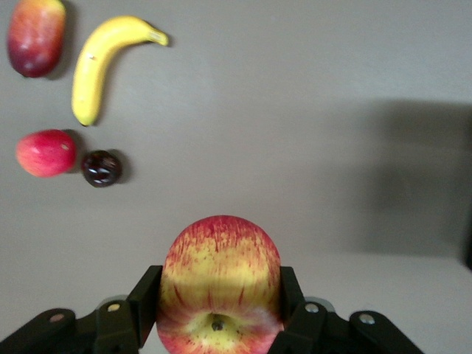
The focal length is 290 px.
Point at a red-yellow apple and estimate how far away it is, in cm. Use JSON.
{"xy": [218, 304], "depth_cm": 12.1}
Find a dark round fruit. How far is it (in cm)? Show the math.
Location: (102, 169)
Endpoints: (101, 150), (101, 186)
Size in the image = 186 - 150 = 36 px
True size: about 5.7 cm
Distance = focal length * true size / size in the image = 290 * 5.7 / 36 = 45.9 cm
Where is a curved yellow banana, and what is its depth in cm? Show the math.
Location: (120, 32)
Endpoints: (71, 100), (145, 22)
Size in the image = sqrt((145 - 71)^2 + (100 - 22)^2) = 108 px
True size: about 16.0 cm
Distance = focal length * true size / size in the image = 290 * 16.0 / 108 = 43.0 cm
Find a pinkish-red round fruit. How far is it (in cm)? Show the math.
Location: (46, 153)
Endpoints: (41, 130), (50, 176)
Size in the image = sqrt((50 - 41)^2 + (176 - 130)^2) = 47 px
True size: about 7.0 cm
Distance = focal length * true size / size in the image = 290 * 7.0 / 47 = 43.2 cm
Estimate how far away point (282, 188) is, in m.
0.482
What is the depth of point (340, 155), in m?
0.462
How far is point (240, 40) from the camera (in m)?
0.426
